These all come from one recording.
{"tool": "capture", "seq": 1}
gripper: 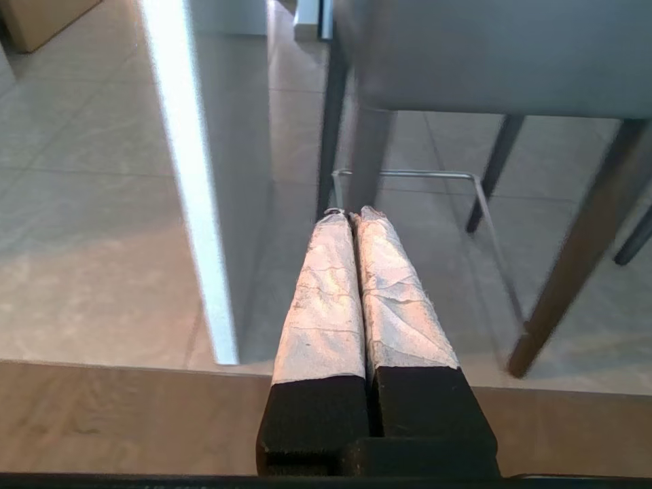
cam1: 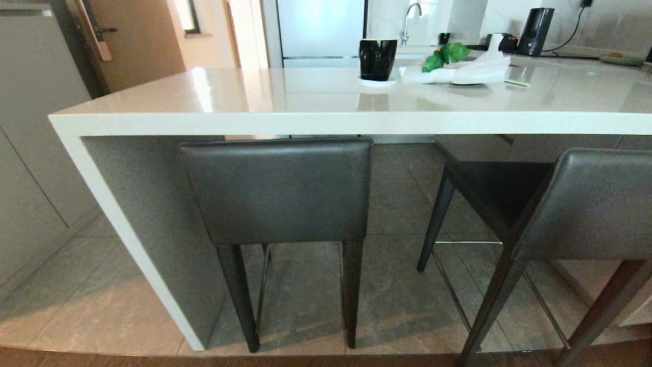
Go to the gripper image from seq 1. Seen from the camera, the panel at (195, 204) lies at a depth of 53.7 centimeters.
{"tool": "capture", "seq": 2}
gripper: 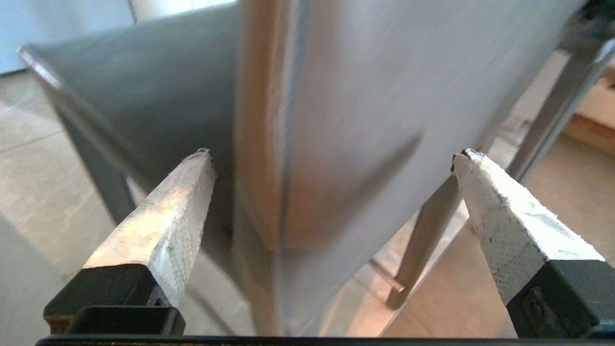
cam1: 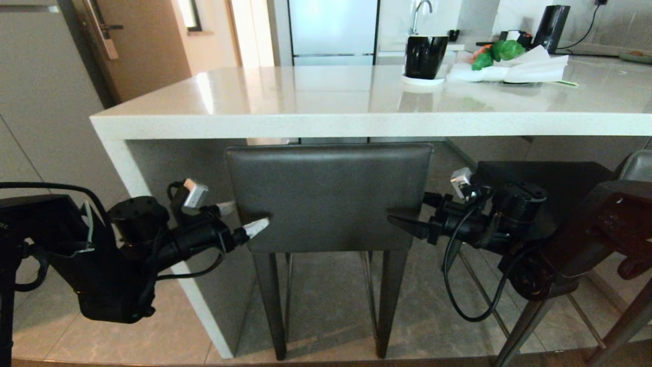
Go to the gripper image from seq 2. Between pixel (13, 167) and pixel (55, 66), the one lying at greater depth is pixel (13, 167).
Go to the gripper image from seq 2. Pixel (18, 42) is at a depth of 123.1 centimeters.
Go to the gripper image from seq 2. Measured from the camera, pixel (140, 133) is 25.4 centimeters away.
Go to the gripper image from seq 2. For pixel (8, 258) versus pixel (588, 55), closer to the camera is pixel (588, 55).
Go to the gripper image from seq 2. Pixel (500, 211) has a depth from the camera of 9.8 centimeters.
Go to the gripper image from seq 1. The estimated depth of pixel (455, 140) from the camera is 143.3 centimeters.
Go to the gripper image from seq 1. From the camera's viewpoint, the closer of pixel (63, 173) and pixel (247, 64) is pixel (247, 64).
